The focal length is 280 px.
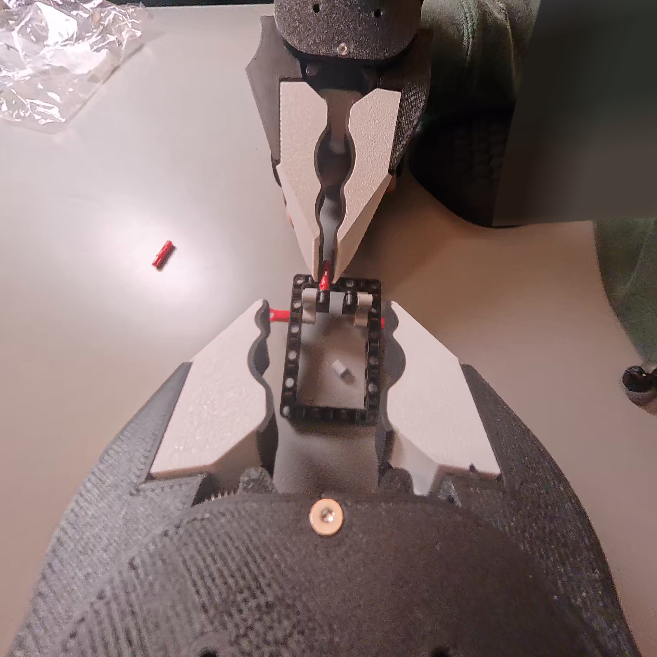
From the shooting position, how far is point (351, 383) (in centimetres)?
17.2

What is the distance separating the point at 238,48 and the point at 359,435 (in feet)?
1.564

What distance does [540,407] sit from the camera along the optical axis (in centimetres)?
16.7

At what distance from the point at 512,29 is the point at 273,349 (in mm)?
300

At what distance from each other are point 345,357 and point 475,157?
8.11 inches

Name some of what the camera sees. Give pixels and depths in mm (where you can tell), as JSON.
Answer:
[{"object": "crumpled clear plastic bag", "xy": [60, 56]}, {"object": "green sleeve", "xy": [473, 89], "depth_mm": 229}, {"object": "pale bench", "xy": [142, 355], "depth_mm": 178}]

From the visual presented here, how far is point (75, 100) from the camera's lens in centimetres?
29.5

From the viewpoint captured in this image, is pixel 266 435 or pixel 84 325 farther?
pixel 84 325

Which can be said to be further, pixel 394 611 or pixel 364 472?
pixel 364 472

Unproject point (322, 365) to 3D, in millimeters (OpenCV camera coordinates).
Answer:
(-4, 24, 177)

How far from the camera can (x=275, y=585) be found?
42 millimetres

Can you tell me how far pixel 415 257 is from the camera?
213mm

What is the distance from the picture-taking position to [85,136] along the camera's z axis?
0.896 ft

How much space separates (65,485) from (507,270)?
0.310 metres

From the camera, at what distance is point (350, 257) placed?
0.157 metres

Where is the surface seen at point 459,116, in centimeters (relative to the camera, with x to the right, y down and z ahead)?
(12.3, -19.8, 25.8)

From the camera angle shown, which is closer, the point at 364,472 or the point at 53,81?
the point at 364,472

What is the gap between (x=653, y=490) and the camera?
0.148 metres
